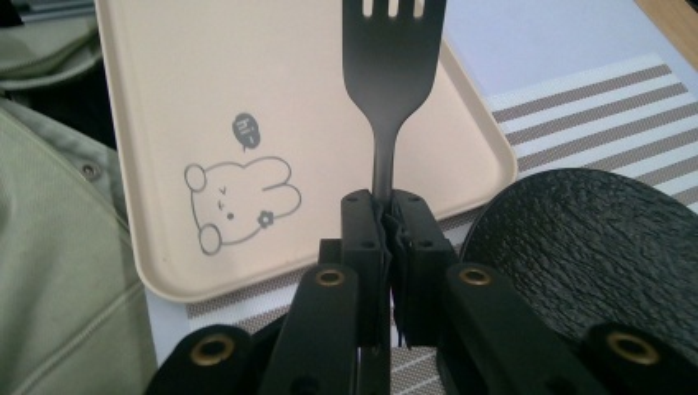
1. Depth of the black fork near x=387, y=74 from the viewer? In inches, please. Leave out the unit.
4.2
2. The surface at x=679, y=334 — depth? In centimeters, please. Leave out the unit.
22.6
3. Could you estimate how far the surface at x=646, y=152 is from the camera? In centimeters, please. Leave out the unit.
29.5
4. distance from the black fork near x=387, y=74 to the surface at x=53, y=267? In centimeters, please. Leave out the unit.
27.6
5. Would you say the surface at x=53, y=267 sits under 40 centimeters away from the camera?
yes
